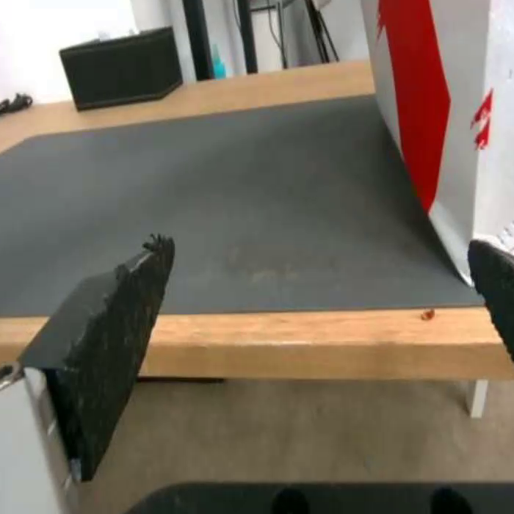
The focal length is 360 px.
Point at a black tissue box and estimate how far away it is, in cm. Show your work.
Location: (133, 68)
Endpoints: (68, 80), (177, 60)
Size in the image = √((177 - 68)² + (80 - 60)²) = 111 px
Physical size ≈ 22.5 cm
Distance from the camera = focal length · physical size / size in the image = 360 · 22.5 / 111 = 73.0 cm
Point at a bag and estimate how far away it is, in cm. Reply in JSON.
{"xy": [510, 85], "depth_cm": 19.0}
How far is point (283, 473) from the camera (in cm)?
101.7
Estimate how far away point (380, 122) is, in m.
0.467
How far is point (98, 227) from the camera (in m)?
0.364
